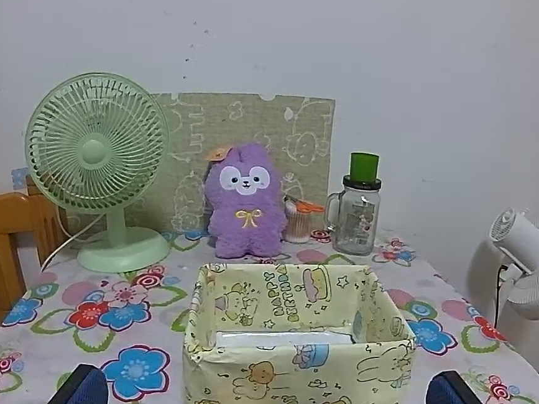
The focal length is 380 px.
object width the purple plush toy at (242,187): 130 mm
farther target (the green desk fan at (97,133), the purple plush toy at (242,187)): the purple plush toy
